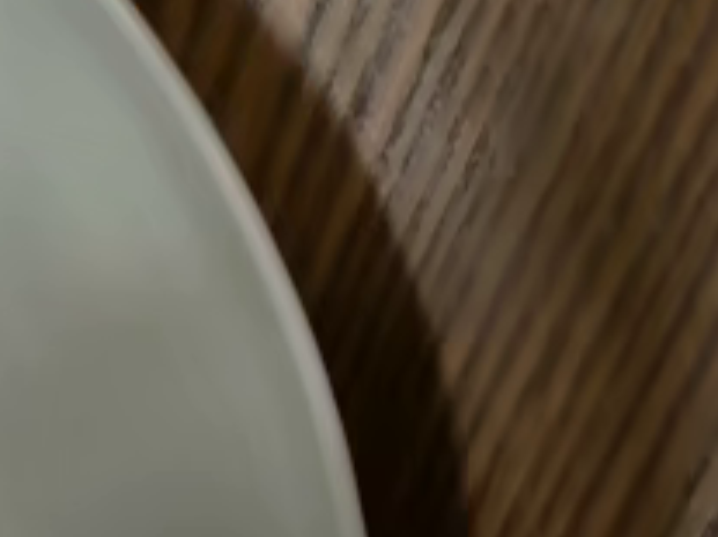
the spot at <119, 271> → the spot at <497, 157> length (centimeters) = 3.2
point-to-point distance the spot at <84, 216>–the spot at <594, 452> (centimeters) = 4.6
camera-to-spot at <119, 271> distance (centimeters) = 9.3
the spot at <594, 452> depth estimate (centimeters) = 9.3
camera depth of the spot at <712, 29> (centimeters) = 8.6
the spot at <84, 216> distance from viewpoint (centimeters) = 9.2
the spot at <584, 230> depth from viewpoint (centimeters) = 9.0
